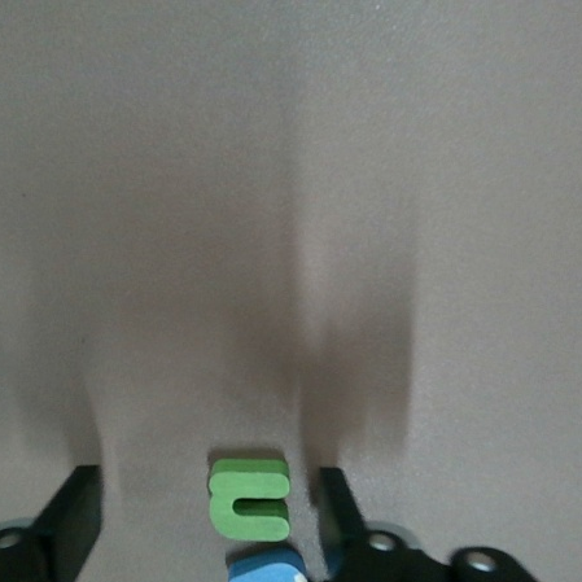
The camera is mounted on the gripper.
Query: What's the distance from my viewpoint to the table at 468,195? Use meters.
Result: about 0.133 meters
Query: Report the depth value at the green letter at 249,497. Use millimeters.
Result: about 151 millimeters
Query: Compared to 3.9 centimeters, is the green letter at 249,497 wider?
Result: no
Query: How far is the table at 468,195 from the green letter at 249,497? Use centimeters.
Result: about 10.6 centimeters
